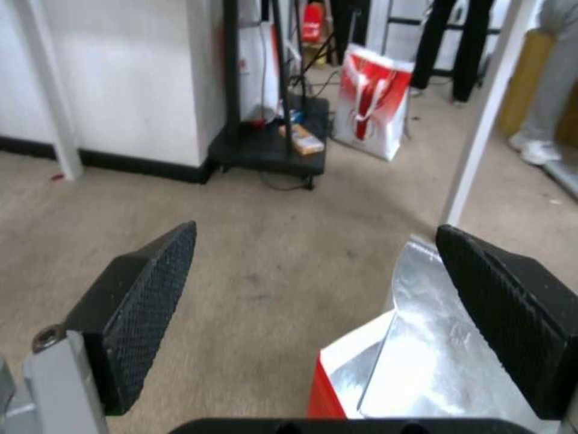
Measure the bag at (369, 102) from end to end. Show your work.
Actual size ~ 28.4 cm
Edges: (338, 97), (405, 108)
Apparent size = sqrt((405 - 338)**2 + (108 - 97)**2) = 68 px
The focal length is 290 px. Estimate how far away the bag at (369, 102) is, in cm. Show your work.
Distance = focal length * actual size / apparent size = 290 * 28.4 / 68 = 121.1 cm
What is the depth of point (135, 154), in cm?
100.3
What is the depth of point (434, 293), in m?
0.345
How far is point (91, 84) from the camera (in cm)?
91.7
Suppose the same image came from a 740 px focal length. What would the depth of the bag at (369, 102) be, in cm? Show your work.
Distance = focal length * actual size / apparent size = 740 * 28.4 / 68 = 309.1 cm
